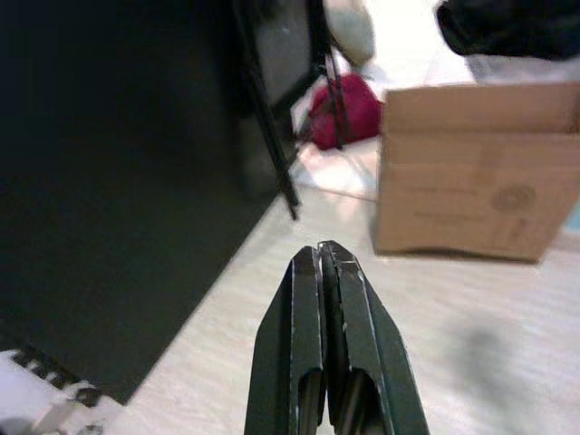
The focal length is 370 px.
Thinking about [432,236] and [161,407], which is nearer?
[161,407]

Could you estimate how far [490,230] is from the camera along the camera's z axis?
874 mm

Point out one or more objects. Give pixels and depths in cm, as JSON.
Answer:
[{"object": "box", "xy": [470, 172], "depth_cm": 77.5}]

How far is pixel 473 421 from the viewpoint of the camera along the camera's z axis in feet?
2.39

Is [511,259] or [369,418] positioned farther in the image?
[511,259]

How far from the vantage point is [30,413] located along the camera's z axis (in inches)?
28.90

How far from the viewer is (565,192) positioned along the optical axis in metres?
0.76

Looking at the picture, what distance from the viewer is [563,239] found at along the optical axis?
3.107ft

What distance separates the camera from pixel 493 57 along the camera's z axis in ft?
3.29

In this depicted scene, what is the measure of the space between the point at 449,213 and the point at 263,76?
0.55m

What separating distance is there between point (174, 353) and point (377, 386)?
942mm

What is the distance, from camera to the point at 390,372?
0.223 feet

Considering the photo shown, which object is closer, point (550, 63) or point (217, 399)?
point (217, 399)

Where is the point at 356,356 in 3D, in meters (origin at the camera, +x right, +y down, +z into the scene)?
(0.012, 0.026, 0.067)

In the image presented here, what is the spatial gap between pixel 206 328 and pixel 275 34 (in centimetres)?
75.3

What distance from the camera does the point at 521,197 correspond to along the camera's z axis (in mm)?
790

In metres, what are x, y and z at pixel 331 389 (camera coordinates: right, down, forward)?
(0.007, 0.034, 0.072)

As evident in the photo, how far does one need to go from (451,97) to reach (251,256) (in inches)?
25.91
